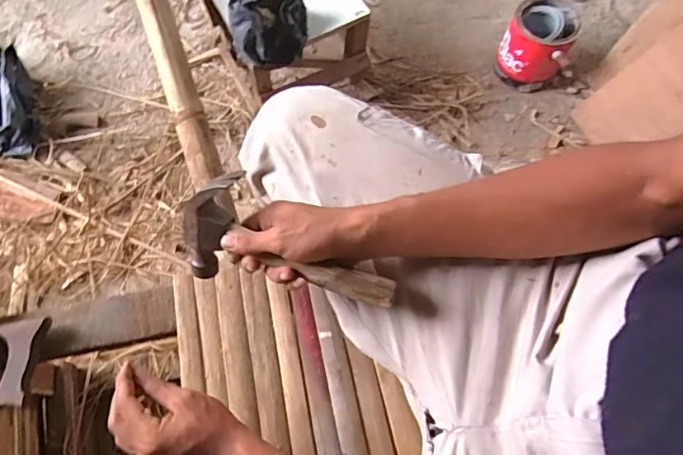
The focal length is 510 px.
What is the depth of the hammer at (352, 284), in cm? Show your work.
Opposite edges: (185, 247), (394, 280)
Actual size parallel to the image plane ≈ 19.9 cm
Apparent size = √((394 - 185)² + (280 - 247)²) = 212 px
Distance from the camera = focal length · actual size / apparent size = 510 · 19.9 / 212 = 47.9 cm
